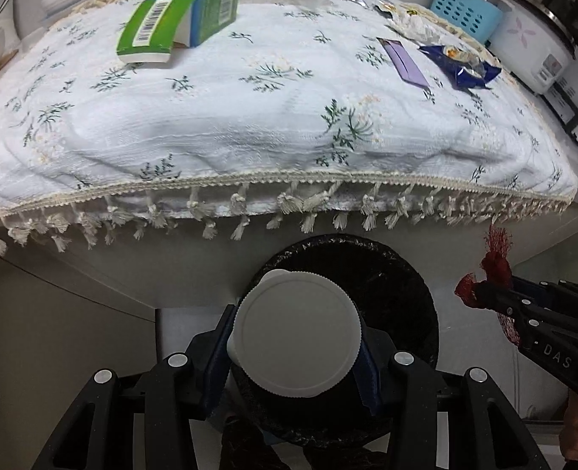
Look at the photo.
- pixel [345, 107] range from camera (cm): 13.3
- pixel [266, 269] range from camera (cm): 31.2
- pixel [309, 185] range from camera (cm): 17.2
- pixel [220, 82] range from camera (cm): 13.1
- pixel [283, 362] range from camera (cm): 6.8
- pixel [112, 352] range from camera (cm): 43.1
